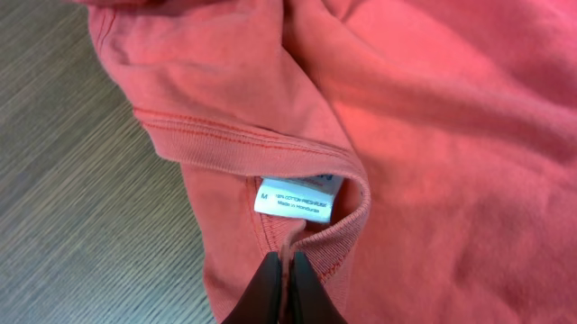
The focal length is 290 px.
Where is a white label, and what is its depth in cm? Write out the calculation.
Position in the image: (291, 197)
Opposite edges: (260, 188), (333, 199)
Span in pixels = √((333 - 260)² + (199 - 188)²) = 74 px
Physical span ≈ 3.2 cm
Depth = focal length · physical span / span in pixels = 290 · 3.2 / 74 = 12.5 cm
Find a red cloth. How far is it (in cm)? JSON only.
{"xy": [407, 95], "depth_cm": 13.7}
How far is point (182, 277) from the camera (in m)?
0.136
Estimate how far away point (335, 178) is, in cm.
13.0
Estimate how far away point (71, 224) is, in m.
0.153
